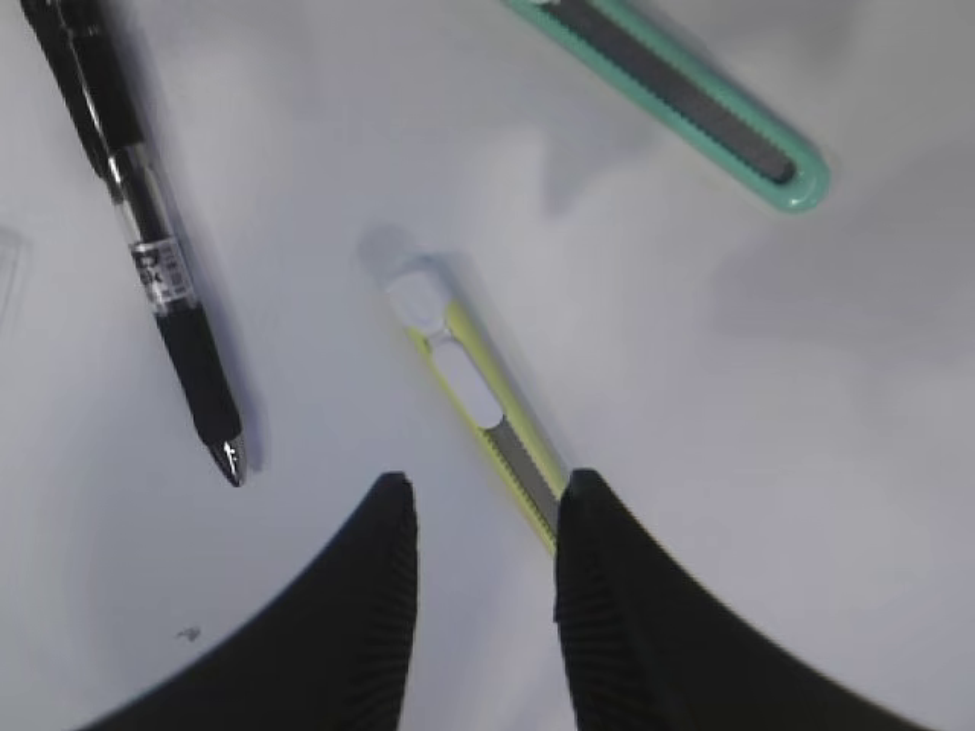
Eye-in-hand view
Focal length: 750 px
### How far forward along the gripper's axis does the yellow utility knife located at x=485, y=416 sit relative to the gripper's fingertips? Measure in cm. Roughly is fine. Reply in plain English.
Only counting the approach direction, the yellow utility knife located at x=485, y=416 is forward of the fingertip plane by 7 centimeters.

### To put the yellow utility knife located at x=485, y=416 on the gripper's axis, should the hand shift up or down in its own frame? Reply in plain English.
For pointing at the yellow utility knife located at x=485, y=416, the required vertical shift in the gripper frame is down.

